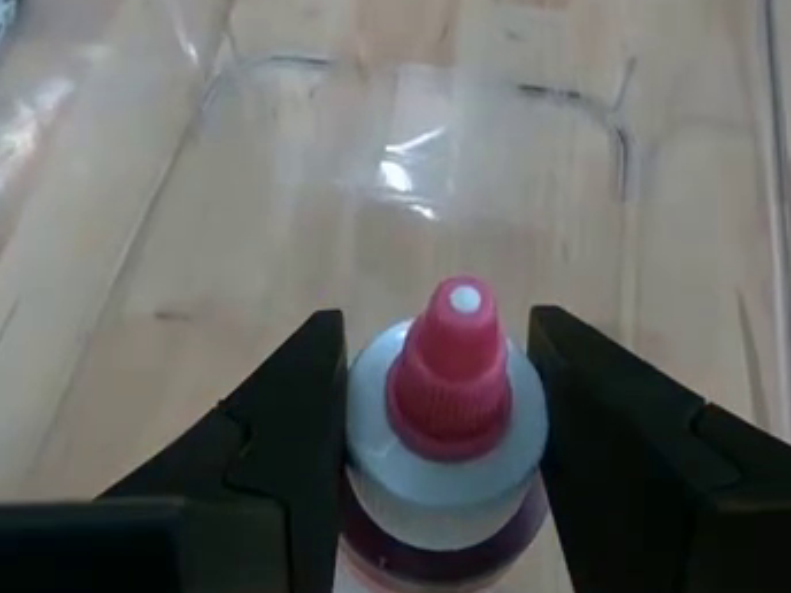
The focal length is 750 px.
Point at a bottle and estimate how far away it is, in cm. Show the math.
Pixel: (444, 506)
Opposite edges: (349, 456), (537, 465)
Apparent span = sqrt((537 - 349)**2 + (465 - 456)**2) = 188 px
Actual span ~ 2.2 cm
Distance = focal length * actual span / apparent span = 750 * 2.2 / 188 = 8.8 cm
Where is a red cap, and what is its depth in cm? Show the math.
Pixel: (449, 401)
Opposite edges: (392, 368), (507, 368)
Apparent span = 507 - 392 = 115 px
Actual span ~ 1.3 cm
Distance = focal length * actual span / apparent span = 750 * 1.3 / 115 = 8.5 cm
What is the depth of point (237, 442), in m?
0.07
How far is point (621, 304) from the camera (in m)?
0.21
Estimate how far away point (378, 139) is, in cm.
24.6
